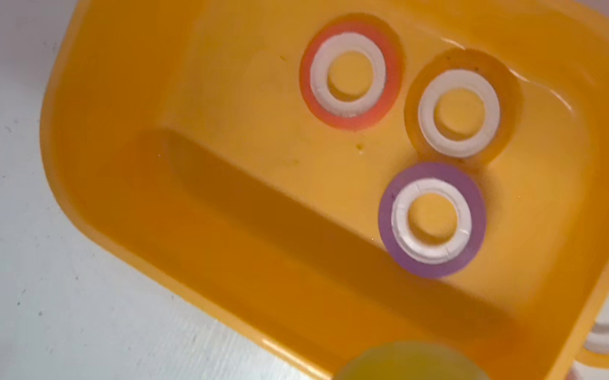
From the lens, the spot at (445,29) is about 24.0 centimetres away.
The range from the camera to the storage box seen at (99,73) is 28.9 centimetres.
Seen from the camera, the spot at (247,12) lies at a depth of 28.7 centimetres.
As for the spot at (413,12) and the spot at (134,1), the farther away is the spot at (134,1).
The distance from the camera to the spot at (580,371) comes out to 21.8 centimetres.
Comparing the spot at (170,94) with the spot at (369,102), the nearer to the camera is the spot at (369,102).
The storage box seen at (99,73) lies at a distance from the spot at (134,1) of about 3.9 centimetres.
